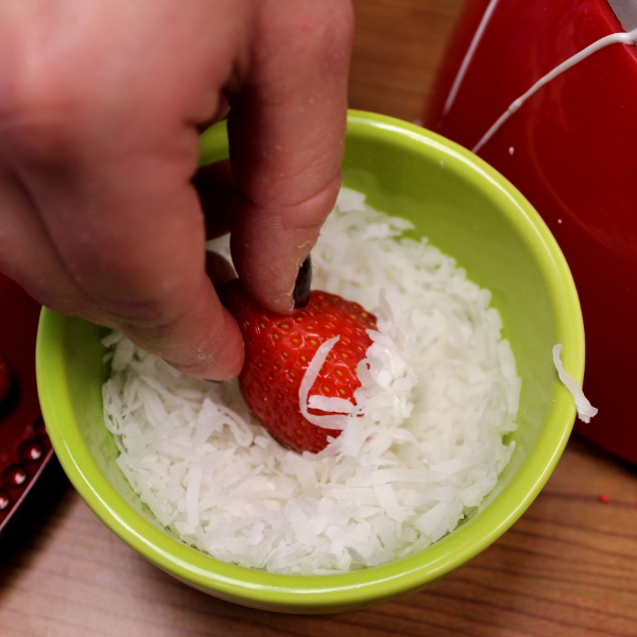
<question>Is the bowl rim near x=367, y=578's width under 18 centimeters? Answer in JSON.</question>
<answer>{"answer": true}</answer>
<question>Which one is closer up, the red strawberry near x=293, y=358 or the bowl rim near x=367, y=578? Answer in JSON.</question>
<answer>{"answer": "bowl rim"}</answer>
